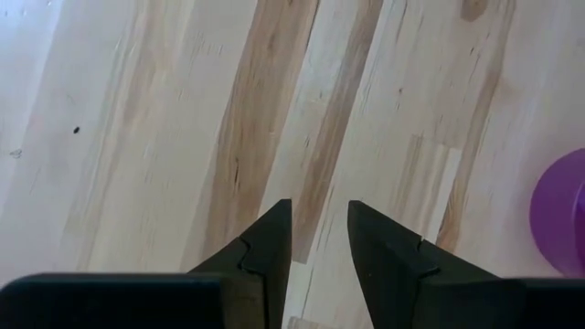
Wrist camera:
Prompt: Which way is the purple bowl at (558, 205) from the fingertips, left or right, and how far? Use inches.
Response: Right 6.4 inches.

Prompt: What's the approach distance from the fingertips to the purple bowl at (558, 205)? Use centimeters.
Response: 7.7 centimeters.

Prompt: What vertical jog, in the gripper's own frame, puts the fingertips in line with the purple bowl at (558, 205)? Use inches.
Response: Down 1.3 inches.

